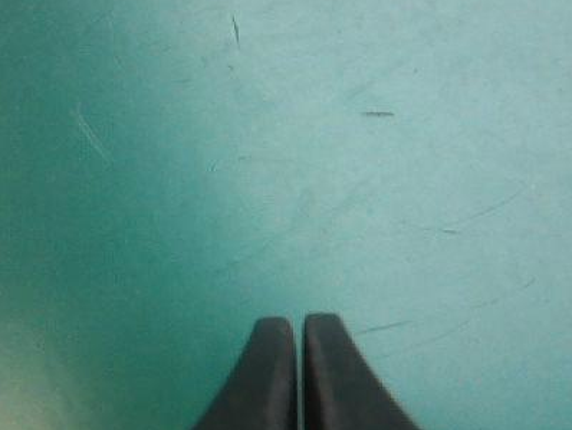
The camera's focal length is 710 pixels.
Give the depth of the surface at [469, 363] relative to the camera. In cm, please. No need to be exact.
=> 20 cm
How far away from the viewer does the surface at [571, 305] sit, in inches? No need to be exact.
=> 8 in
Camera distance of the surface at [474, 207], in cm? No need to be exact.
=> 21 cm
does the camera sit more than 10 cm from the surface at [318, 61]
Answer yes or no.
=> Yes
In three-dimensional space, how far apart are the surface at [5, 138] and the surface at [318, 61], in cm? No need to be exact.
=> 10 cm
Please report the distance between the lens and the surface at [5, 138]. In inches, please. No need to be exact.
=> 8 in
